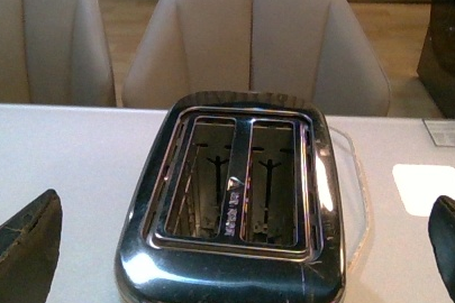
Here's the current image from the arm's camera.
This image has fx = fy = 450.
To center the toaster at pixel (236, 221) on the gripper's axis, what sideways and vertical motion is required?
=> 0.011m right / 0.154m down.
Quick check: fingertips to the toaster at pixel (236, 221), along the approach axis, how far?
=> 0.154m.
